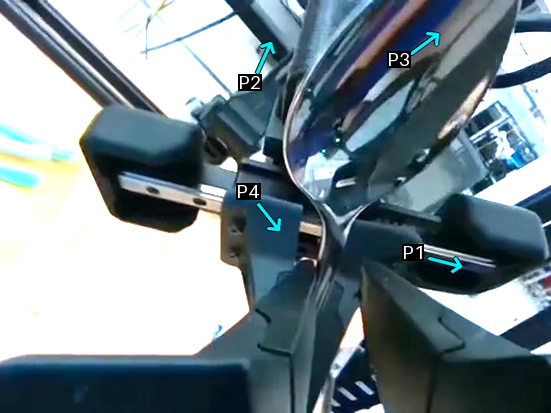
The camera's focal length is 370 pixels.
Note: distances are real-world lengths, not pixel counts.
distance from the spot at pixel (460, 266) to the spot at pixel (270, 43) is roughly 90 centimeters
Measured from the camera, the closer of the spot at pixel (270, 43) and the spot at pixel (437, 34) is the spot at pixel (437, 34).
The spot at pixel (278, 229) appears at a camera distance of 14 centimeters.
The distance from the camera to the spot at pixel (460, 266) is 16 centimeters.
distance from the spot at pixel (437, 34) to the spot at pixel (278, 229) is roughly 8 centimeters
